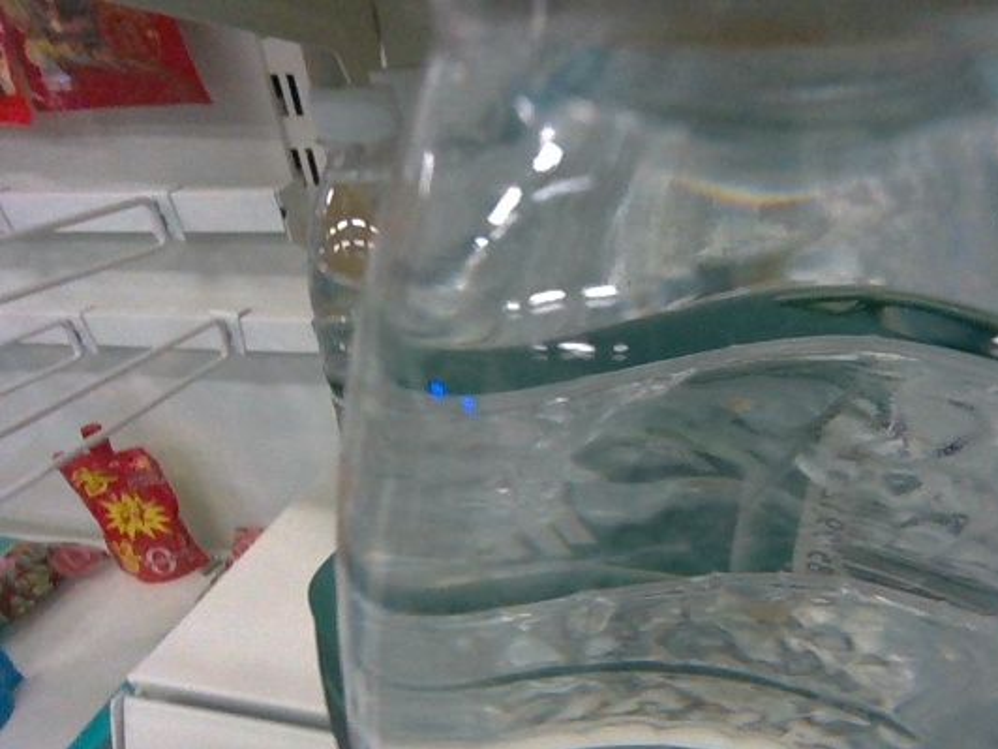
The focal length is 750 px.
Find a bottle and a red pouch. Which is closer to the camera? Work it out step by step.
Bottle: at (357, 121), depth ≈ 26.7 cm
Red pouch: at (122, 487), depth ≈ 70.2 cm
Compare the depths: 26.7 < 70.2
Answer: bottle
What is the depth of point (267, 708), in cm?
32.5
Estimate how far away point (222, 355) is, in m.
0.606
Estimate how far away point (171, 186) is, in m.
0.559
